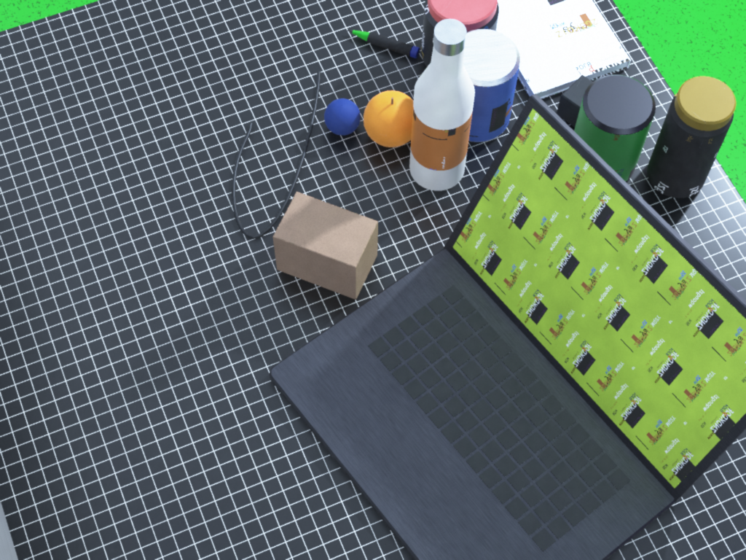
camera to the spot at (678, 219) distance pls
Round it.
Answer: The distance from the camera to the spot at (678, 219) comes out to 1.3 m.
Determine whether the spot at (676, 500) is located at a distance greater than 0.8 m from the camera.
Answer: yes
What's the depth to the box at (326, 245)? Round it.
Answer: In this image, the depth of the box at (326, 245) is roughly 1.2 m.
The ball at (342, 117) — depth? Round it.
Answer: The ball at (342, 117) has a depth from the camera of 1.4 m.
